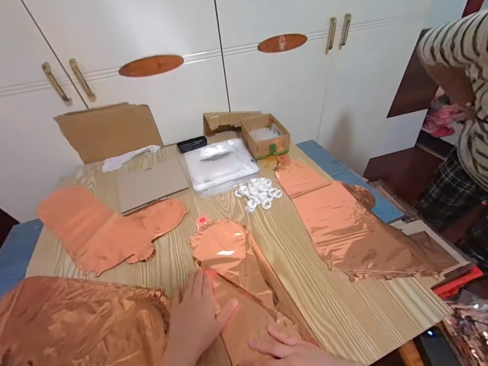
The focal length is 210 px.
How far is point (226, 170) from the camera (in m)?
0.683
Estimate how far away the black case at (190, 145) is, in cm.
78.7
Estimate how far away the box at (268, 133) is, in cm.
76.8
